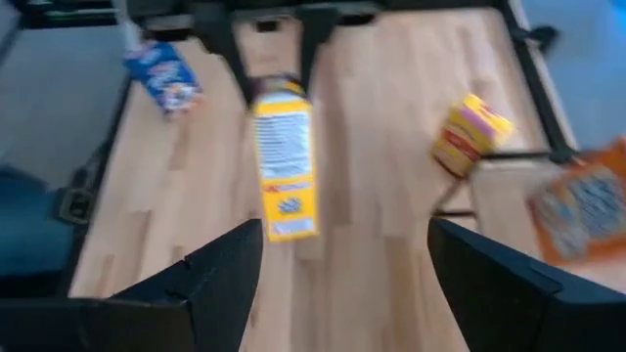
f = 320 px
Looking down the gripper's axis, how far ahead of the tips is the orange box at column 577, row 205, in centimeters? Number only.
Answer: 13.2
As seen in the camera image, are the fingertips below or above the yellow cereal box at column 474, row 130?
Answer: below
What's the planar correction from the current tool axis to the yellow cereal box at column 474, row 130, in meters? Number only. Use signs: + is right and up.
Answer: (0.184, -0.029)
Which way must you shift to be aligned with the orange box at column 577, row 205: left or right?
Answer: right
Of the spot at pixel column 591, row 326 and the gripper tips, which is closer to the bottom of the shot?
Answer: the spot at pixel column 591, row 326
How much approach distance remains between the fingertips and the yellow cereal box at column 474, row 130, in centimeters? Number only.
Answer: 29.4
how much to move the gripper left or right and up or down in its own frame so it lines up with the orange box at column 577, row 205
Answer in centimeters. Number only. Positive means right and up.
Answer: (19.6, -5.5)
